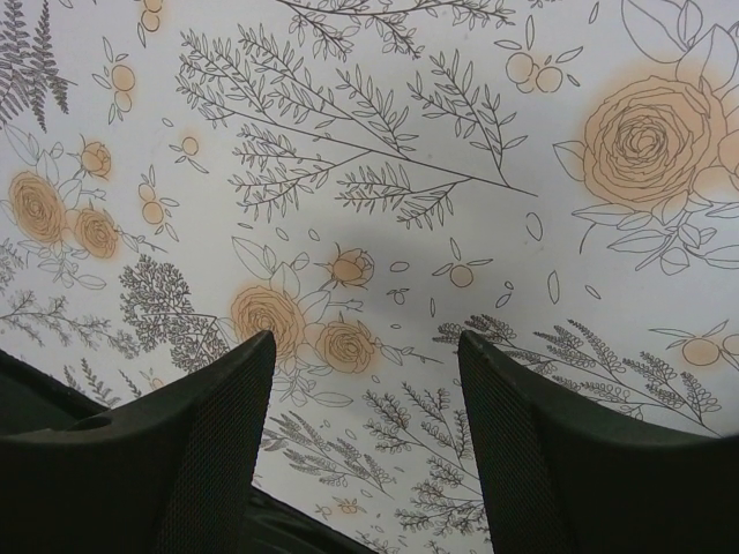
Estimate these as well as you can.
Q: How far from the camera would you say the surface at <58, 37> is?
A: 205 millimeters.
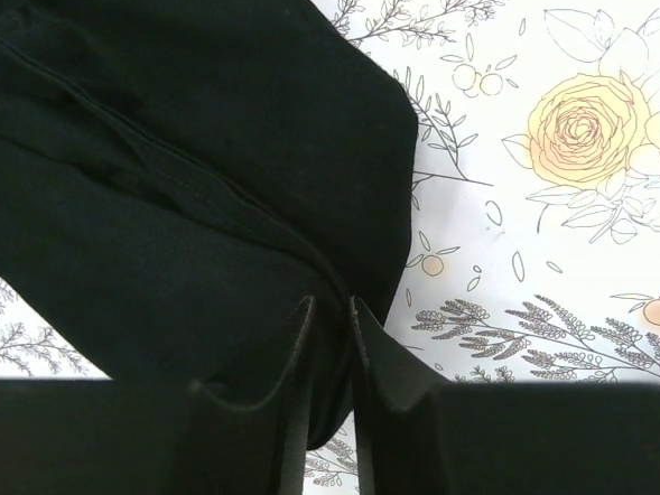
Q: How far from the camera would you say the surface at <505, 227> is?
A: 177 millimeters.
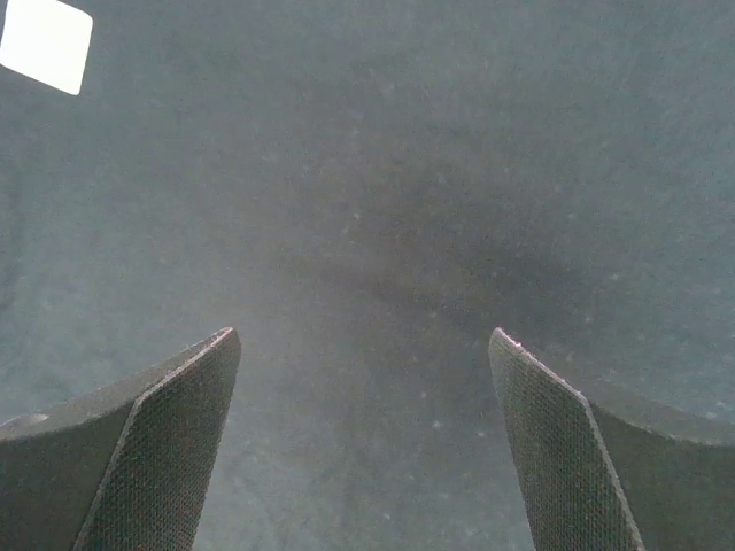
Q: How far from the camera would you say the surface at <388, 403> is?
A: 248 millimeters.
